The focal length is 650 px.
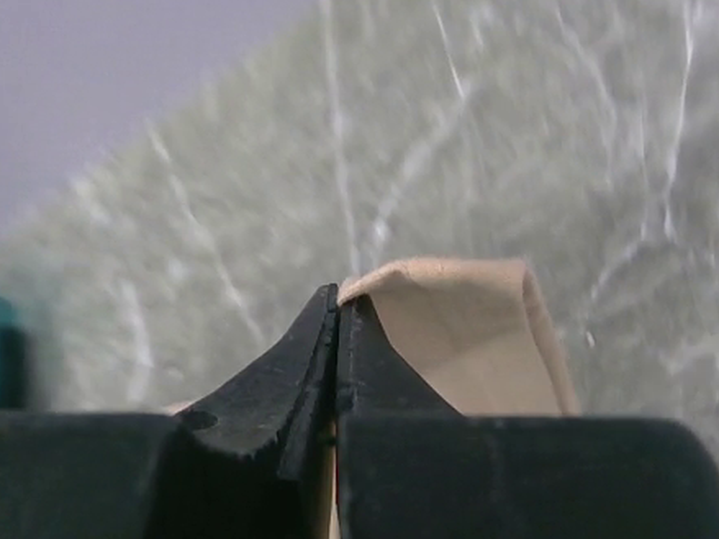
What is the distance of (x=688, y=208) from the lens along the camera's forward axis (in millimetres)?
419

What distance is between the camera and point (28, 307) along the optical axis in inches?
28.47

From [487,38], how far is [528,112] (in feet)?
0.27

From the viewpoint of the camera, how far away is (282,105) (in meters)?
0.62

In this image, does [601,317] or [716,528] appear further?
[601,317]

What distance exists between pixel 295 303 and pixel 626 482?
1.714 feet

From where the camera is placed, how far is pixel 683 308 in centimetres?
40.6

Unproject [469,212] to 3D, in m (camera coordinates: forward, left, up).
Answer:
(0.495, -0.084, 0.045)

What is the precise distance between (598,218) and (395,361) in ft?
1.26

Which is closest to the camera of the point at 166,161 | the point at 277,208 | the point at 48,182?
the point at 277,208

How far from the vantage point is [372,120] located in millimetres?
561

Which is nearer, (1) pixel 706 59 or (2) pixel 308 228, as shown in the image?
(1) pixel 706 59

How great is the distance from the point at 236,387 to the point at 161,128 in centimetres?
65.8

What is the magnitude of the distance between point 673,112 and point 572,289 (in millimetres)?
143

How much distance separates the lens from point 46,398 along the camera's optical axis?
669 millimetres

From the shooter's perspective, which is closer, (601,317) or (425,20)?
(601,317)

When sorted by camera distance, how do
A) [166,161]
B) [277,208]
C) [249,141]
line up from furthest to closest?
[166,161] → [249,141] → [277,208]

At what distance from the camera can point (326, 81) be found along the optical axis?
0.60 m

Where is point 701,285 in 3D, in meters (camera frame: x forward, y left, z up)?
(0.405, -0.216, -0.010)

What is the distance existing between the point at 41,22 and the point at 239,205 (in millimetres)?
242

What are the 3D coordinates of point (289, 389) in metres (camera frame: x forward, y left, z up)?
(0.089, 0.010, -0.016)

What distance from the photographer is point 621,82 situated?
1.515ft

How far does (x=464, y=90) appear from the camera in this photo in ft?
1.72
